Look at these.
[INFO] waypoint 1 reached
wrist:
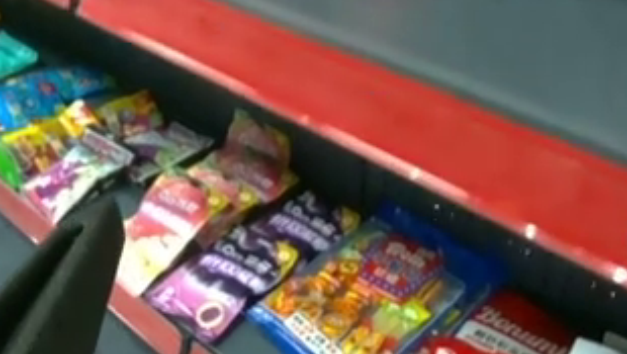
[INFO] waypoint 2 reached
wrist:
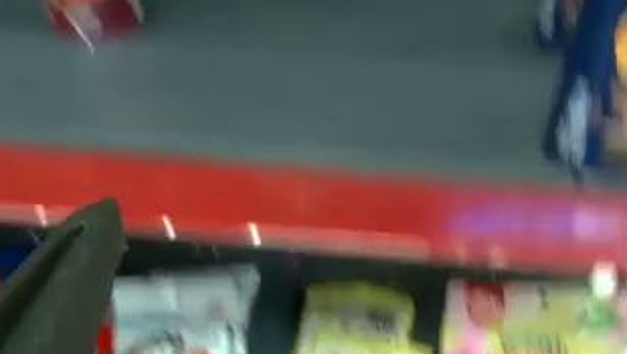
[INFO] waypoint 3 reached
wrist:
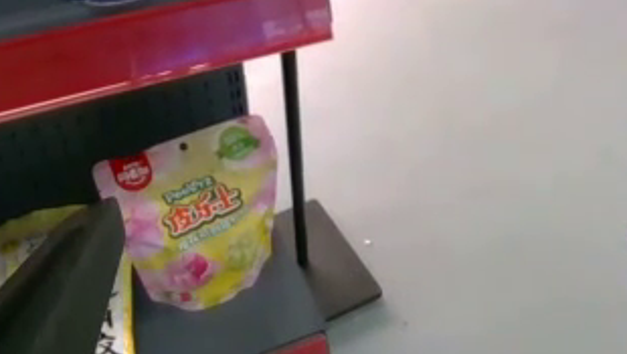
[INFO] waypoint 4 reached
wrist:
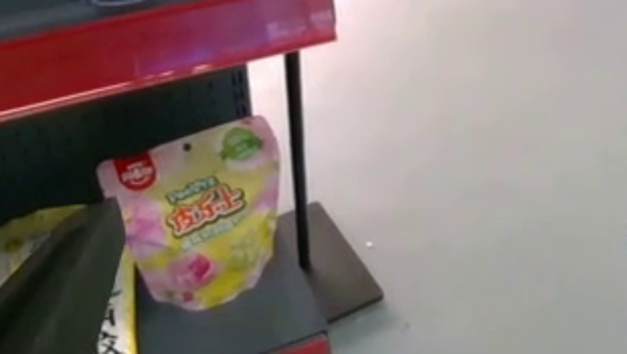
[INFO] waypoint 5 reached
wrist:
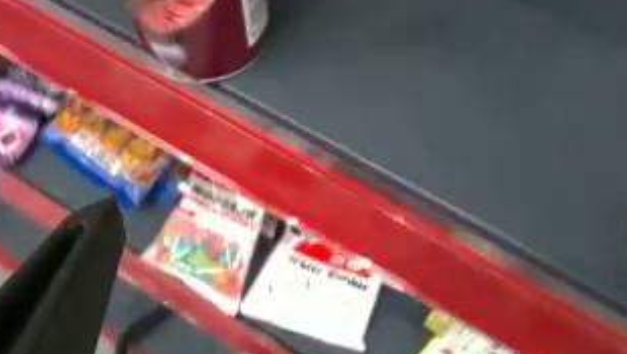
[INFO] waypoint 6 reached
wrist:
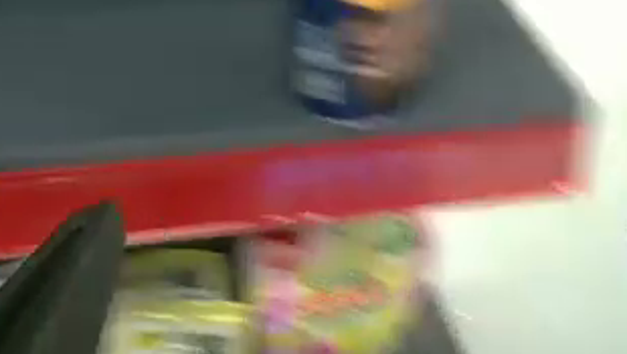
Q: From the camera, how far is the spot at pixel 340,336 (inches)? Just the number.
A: 24.8
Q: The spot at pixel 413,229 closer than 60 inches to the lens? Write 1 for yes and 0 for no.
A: 1
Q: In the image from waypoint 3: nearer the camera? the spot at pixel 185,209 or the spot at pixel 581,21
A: spot at pixel 185,209
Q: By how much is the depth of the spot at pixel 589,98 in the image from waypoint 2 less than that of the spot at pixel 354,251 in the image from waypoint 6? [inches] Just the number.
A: 10.7
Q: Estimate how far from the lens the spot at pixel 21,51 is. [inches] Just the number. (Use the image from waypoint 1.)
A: 47.3
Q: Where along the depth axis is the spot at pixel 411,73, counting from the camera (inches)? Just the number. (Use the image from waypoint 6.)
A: 11.8
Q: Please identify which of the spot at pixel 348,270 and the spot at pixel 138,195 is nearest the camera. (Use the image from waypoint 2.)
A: spot at pixel 138,195
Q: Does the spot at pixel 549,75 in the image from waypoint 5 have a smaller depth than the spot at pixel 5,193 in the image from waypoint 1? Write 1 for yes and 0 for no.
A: 1
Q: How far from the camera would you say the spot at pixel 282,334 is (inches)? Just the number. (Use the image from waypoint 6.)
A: 24.4
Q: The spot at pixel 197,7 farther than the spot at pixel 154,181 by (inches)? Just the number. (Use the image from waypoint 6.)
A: 4.2
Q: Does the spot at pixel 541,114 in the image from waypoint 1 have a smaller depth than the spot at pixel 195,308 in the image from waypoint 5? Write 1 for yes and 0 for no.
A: 1
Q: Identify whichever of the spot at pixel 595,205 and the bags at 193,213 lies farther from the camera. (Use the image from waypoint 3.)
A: spot at pixel 595,205
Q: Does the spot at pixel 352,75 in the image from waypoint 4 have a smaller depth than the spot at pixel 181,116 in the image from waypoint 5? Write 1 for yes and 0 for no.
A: 0
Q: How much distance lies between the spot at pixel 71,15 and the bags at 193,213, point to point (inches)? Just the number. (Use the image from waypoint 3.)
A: 12.6
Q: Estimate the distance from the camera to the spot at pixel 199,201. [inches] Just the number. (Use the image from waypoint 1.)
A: 32.5
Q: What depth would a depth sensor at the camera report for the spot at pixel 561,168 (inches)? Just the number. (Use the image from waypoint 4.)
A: 61.8
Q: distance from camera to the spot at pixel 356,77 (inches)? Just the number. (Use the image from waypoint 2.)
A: 16.9
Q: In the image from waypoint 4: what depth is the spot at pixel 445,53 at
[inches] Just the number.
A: 71.7
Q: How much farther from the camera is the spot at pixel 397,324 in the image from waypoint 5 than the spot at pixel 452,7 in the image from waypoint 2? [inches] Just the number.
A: 6.2
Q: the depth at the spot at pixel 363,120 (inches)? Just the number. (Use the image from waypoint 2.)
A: 15.1
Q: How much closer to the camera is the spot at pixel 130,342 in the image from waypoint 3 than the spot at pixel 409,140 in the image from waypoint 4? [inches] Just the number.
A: 36.6
